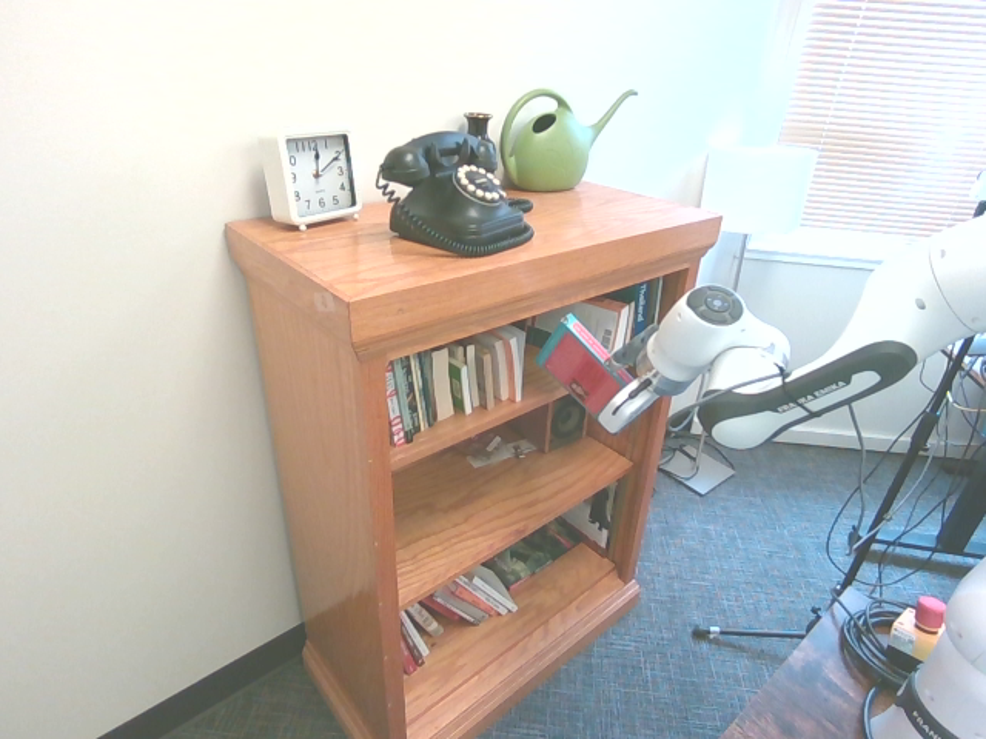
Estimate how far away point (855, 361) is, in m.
0.653
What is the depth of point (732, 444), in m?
0.780
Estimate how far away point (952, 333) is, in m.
0.624
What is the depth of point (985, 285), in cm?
57.8
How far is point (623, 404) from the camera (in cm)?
88.0
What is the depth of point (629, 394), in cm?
88.0
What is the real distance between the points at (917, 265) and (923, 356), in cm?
9.6
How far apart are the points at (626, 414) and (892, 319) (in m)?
0.357
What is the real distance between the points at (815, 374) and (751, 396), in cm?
8.1
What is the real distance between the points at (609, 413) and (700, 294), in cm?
22.2
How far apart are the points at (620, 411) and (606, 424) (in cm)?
4.0
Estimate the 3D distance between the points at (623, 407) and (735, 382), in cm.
17.0
